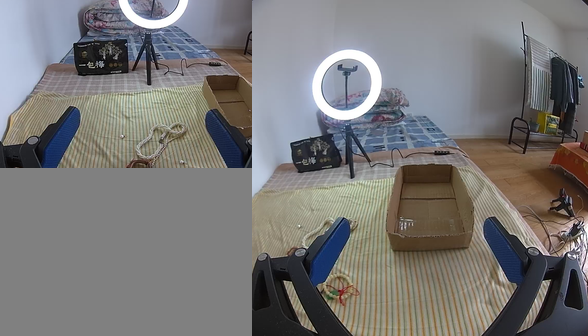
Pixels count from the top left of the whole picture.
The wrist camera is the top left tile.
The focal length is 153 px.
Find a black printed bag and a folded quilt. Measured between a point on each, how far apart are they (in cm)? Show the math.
Black printed bag: pixel (101, 57), depth ≈ 62.3 cm
Folded quilt: pixel (113, 16), depth ≈ 122.3 cm
Gap across the image ≈ 38.5 cm
Depth gap = 122.3 − 62.3 = 60.0 cm
Distance = √(gap across the image² + depth gap²) = √(38.5² + 60.0²) = 71.3 cm
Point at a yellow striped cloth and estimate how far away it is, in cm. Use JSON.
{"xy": [101, 117], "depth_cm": 41.4}
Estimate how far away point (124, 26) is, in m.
1.276
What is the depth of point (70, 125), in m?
0.091
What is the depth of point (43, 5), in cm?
57.7
